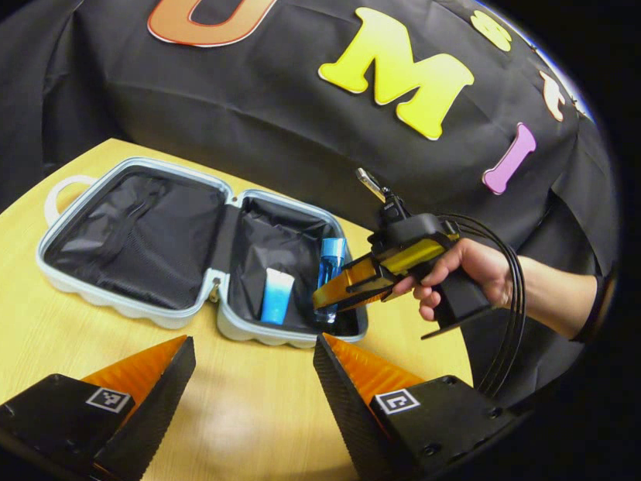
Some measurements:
(1) From this vantage point, how far off is the tube located at column 276, row 296?
[1] 36.0 cm
[2] 13.0 cm
[3] 21.6 cm
Solution: 1
(2) From this vantage point, how far off is the open suitcase located at column 131, row 309?
[1] 75.9 cm
[2] 10.3 cm
[3] 39.0 cm
[4] 20.0 cm
Solution: 4
(3) From this vantage point, how far off is the spot at pixel column 71, row 355?
[1] 25.4 cm
[2] 7.0 cm
[3] 13.4 cm
[4] 3.7 cm
Solution: 3
(4) From this vantage point, how far off is the spot at pixel column 204, row 193?
[1] 62.3 cm
[2] 40.9 cm
Solution: 2
(5) From this vantage point, how far off is the spot at pixel column 131, row 335?
[1] 79.5 cm
[2] 32.0 cm
[3] 20.3 cm
[4] 50.5 cm
Solution: 3
(6) From this vantage point, how far off is the spot at pixel column 241, row 279?
[1] 36.2 cm
[2] 77.0 cm
[3] 163.7 cm
Solution: 1
(7) Need the farther of the spot at pixel column 465, row 297 and the spot at pixel column 223, row 100 from the camera.
[1] the spot at pixel column 223, row 100
[2] the spot at pixel column 465, row 297
Solution: 1
